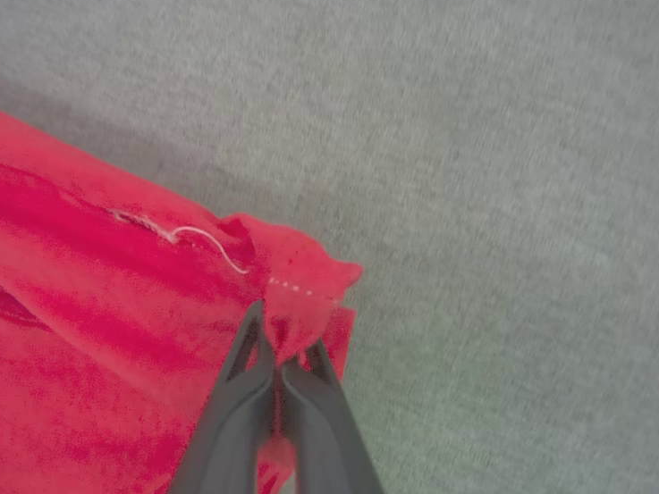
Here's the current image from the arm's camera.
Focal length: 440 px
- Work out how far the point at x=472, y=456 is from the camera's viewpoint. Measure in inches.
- 6.2 inches
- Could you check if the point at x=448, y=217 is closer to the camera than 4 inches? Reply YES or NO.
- NO
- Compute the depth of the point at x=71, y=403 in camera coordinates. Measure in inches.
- 5.6 inches
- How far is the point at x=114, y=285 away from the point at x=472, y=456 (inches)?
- 5.2 inches
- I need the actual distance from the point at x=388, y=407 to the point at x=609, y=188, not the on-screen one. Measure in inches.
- 4.4 inches
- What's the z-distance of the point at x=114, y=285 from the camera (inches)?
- 5.5 inches
